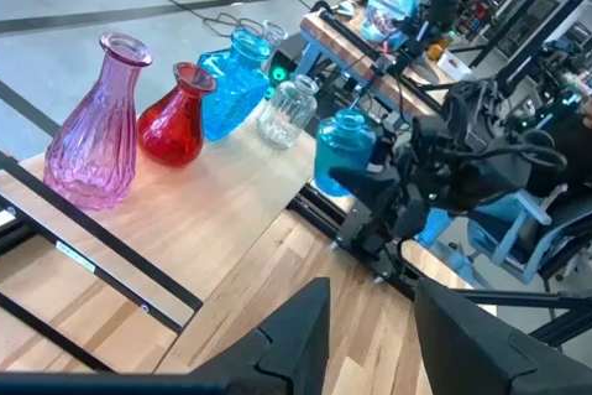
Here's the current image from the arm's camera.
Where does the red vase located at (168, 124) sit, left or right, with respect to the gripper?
Looks like left.

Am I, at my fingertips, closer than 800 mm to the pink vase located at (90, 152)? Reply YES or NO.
YES.

